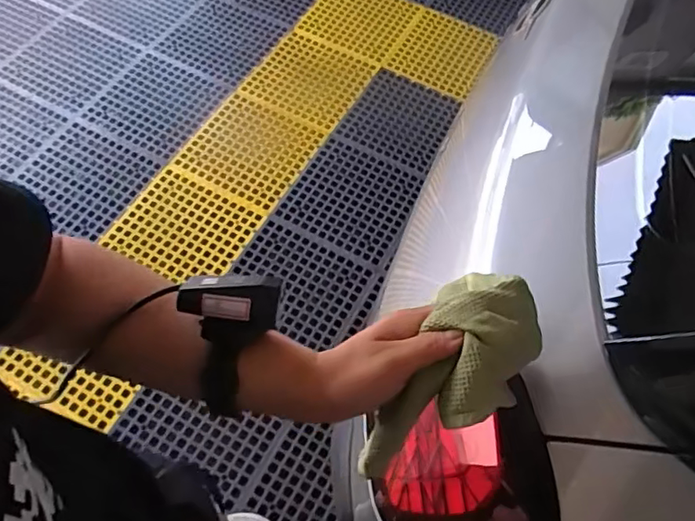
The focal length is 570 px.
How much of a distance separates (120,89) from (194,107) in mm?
284

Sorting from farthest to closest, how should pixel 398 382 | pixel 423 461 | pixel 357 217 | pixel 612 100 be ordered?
1. pixel 357 217
2. pixel 612 100
3. pixel 423 461
4. pixel 398 382

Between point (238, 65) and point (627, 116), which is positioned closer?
point (627, 116)

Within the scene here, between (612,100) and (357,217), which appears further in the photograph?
(357,217)

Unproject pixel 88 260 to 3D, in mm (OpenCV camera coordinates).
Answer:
(-187, 0, 409)

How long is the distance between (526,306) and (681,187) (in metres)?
0.600

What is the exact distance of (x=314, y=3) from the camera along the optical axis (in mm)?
2335

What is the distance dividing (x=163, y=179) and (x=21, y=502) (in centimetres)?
171.0

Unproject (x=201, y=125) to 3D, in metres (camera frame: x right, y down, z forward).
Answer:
(-0.519, -0.480, 2.011)

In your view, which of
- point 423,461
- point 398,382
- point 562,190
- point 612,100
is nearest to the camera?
point 398,382

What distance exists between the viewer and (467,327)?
0.382 meters

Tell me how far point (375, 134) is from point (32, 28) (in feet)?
4.536

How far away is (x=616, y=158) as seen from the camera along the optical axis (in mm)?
1083

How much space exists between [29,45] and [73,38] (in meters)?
0.155

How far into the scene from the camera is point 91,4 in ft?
7.343

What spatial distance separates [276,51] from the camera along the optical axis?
2.208m

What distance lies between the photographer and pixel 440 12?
2.421 m

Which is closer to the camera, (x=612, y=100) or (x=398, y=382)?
(x=398, y=382)

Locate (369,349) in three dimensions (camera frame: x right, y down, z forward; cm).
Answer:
(1.5, 6.1, 38.8)

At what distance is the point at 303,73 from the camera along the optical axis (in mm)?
2172

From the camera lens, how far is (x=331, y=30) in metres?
2.288

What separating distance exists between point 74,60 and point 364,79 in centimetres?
108.6

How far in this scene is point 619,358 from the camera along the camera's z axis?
573 millimetres
